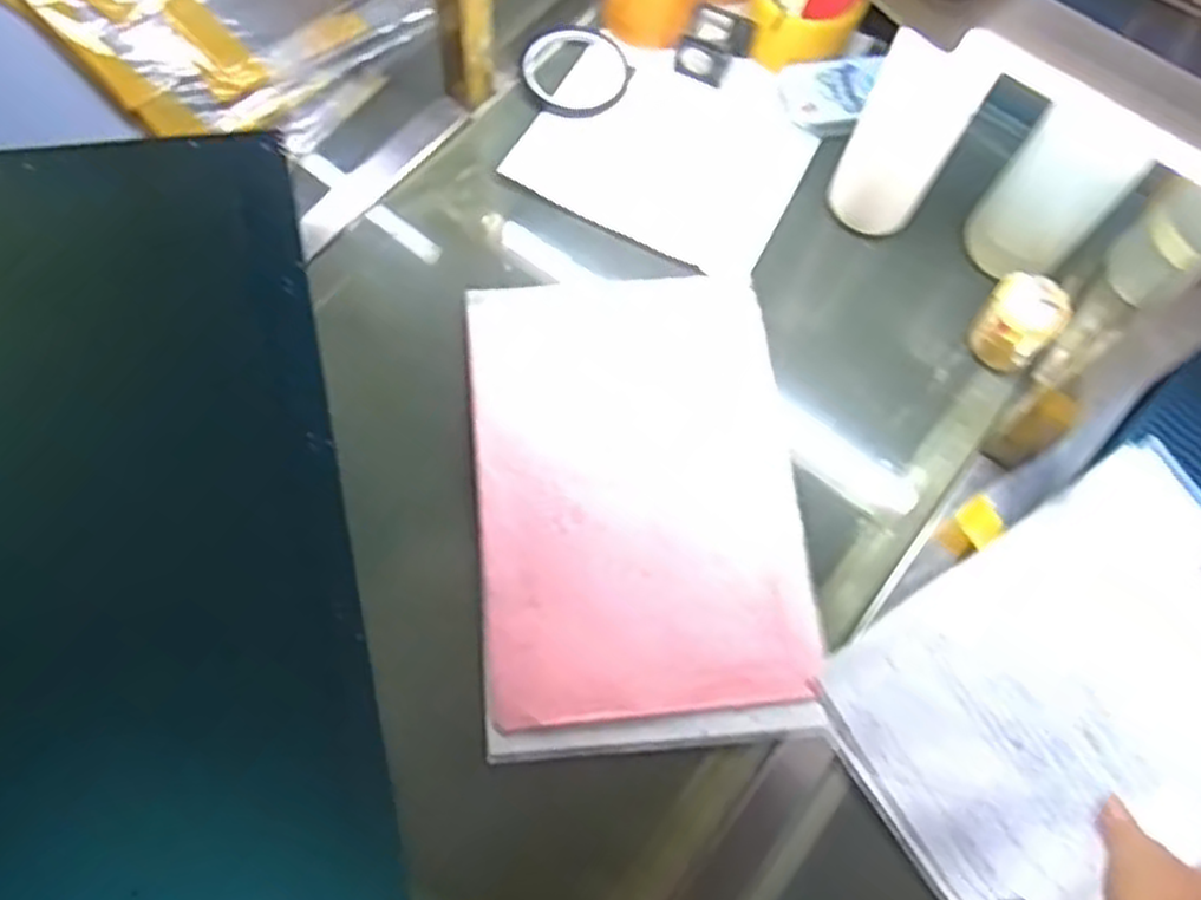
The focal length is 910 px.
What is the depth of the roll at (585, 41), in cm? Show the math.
Edge pixels: (518, 71), (635, 71)
Actual size ≈ 9.9 cm
Apparent size = 635 − 518 = 117 px
Depth = focal length × actual size / apparent size = 910 × 9.9 / 117 = 77.0 cm
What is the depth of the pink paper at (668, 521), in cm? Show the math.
Edge pixels: (647, 281), (647, 752)
Actual size ≈ 32.3 cm
Apparent size = 752 − 281 = 471 px
Depth = focal length × actual size / apparent size = 910 × 32.3 / 471 = 62.4 cm
